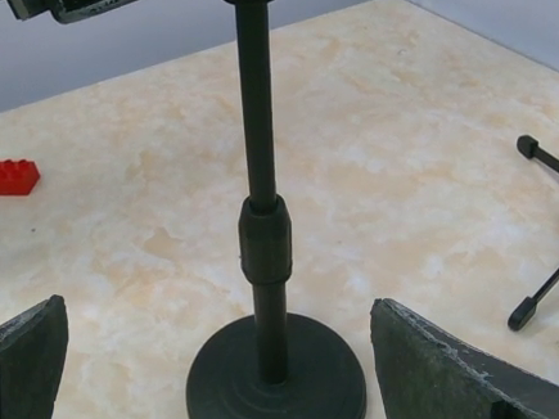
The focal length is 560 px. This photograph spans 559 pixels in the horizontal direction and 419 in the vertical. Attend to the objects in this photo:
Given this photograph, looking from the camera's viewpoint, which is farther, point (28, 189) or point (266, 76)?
point (28, 189)

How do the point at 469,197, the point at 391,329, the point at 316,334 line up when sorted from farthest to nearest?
1. the point at 469,197
2. the point at 316,334
3. the point at 391,329

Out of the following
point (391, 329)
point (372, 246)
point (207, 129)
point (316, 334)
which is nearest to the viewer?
point (391, 329)

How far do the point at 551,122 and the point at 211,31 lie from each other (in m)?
0.445

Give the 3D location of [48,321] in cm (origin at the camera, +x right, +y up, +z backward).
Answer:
(-5.5, -2.7, -12.7)

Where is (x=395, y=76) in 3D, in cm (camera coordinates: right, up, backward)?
(12.7, 14.8, -64.0)

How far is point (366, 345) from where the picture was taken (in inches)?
14.48

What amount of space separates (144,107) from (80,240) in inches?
8.66

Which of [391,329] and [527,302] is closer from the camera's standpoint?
[391,329]

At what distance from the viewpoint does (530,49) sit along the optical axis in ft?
2.230

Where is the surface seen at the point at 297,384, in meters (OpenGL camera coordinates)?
(0.010, -0.106, -0.332)

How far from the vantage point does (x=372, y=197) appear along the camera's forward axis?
18.99 inches

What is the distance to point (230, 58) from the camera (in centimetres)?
70.7

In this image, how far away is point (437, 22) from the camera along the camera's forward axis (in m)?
0.739

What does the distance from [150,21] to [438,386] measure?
2.318ft

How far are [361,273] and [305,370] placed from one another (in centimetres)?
10.4

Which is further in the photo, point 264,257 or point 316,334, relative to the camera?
point 316,334

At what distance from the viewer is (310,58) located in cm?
69.0

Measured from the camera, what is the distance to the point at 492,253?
0.425 metres

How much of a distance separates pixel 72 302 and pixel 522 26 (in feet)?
1.932

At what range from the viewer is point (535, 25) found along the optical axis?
0.664 metres

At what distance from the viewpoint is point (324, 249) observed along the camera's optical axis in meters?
0.439

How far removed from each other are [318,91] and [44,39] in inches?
13.56
